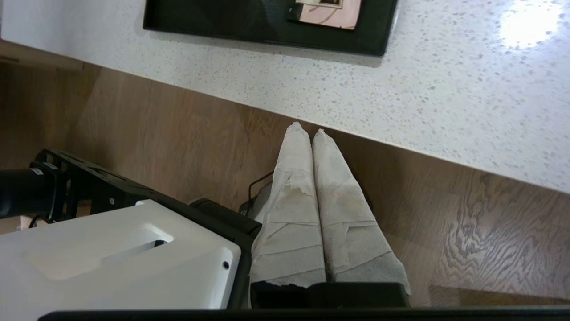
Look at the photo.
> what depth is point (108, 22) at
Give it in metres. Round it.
0.47 metres
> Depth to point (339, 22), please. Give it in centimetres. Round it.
29 centimetres
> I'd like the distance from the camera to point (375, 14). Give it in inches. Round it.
11 inches
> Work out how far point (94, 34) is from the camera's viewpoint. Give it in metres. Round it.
0.48 metres
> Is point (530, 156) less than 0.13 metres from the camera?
nope
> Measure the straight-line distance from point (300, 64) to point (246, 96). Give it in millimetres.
80 millimetres
